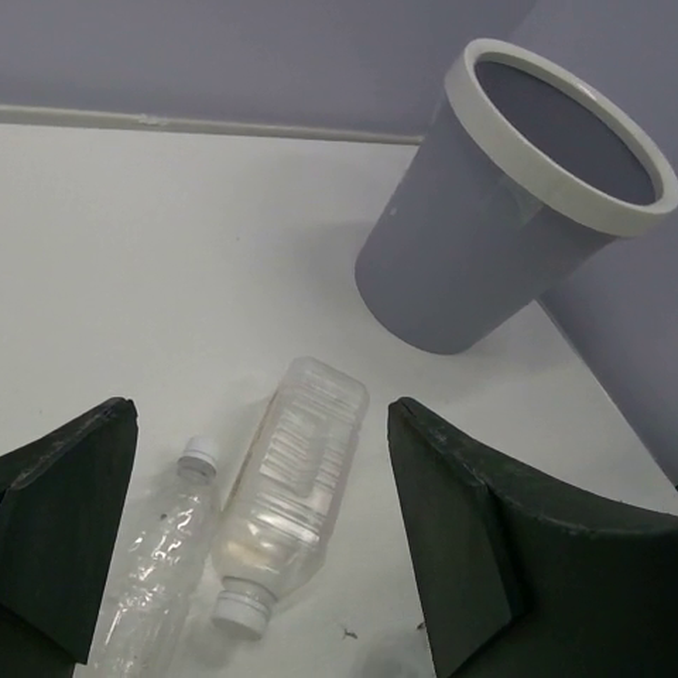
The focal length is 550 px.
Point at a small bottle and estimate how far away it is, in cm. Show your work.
Location: (146, 608)
Edges: (131, 549), (201, 575)
Apparent span = √((201 − 131)² + (575 − 549)²) = 75 px
Actual span ≈ 5.8 cm
Distance = focal length × actual span / apparent span = 550 × 5.8 / 75 = 42.5 cm
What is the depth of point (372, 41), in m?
0.773
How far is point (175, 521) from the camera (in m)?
0.442
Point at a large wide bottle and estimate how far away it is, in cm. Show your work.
Location: (269, 551)
Edges: (236, 485), (335, 516)
Apparent span = √((335 − 236)² + (516 − 485)²) = 104 px
Actual span ≈ 7.8 cm
Distance = focal length × actual span / apparent span = 550 × 7.8 / 104 = 41.2 cm
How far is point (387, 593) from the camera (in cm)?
48.1
